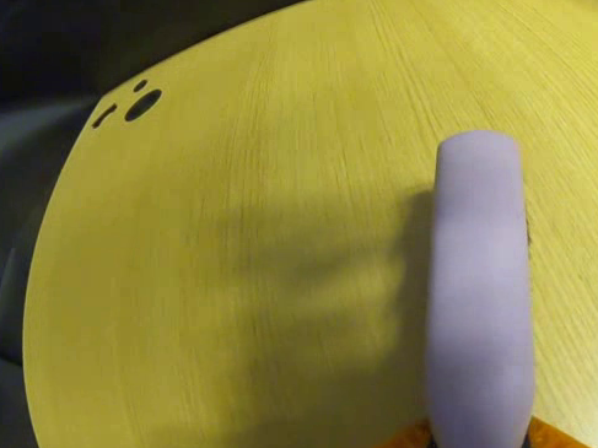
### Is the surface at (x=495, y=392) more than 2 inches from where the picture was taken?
yes

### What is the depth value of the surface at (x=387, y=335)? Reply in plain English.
6.7 inches or so.

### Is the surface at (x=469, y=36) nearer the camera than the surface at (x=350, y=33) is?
yes

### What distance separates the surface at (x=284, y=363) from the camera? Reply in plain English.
Roughly 7.3 inches.

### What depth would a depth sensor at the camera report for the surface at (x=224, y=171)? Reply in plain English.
Somewhere near 11.3 inches.

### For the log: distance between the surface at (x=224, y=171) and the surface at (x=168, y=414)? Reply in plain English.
Somewhere around 7.3 inches.

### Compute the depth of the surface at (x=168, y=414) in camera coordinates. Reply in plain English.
Estimated at 8.0 inches.

